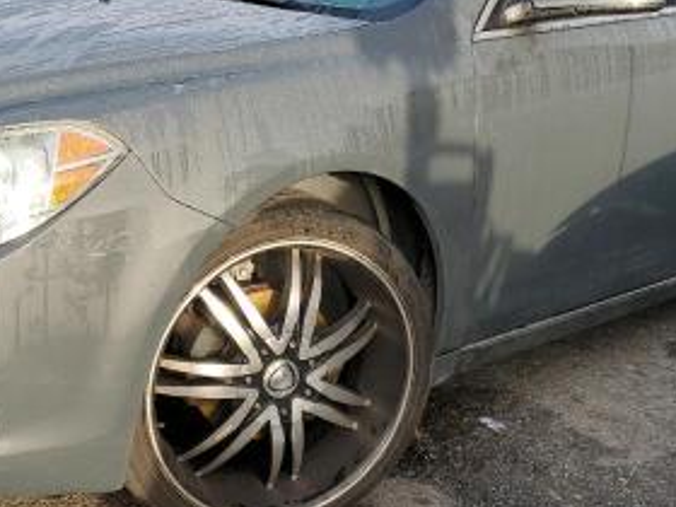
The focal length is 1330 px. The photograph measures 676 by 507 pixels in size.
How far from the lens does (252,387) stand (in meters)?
2.97

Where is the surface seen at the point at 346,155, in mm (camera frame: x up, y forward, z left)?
(220, 2998, -18)

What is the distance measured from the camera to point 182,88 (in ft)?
8.95

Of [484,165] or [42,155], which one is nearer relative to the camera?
[42,155]

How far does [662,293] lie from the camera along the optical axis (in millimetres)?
4259

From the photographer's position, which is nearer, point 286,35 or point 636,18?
point 286,35

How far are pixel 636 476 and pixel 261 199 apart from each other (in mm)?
1454

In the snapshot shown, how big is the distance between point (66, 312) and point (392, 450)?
3.44ft

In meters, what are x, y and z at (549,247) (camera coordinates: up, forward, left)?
(0.02, 3.65, -0.57)

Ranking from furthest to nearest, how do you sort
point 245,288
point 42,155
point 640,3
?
point 640,3 > point 245,288 > point 42,155

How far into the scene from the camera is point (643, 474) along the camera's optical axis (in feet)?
12.1

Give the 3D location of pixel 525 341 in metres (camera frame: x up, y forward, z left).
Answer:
(-0.24, 3.72, -0.51)

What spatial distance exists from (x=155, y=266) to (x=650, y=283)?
2.03m

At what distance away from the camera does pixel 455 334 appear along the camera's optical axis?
3.45 metres

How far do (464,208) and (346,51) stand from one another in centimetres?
53

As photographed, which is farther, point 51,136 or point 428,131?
point 428,131

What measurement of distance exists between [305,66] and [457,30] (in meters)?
0.51

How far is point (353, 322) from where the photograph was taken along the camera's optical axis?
317cm

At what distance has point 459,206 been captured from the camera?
3318 millimetres

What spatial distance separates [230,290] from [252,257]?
0.33 feet

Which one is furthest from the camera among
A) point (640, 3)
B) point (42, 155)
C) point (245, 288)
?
point (640, 3)

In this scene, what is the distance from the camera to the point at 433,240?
3.27 meters

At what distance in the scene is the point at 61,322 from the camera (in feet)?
8.19
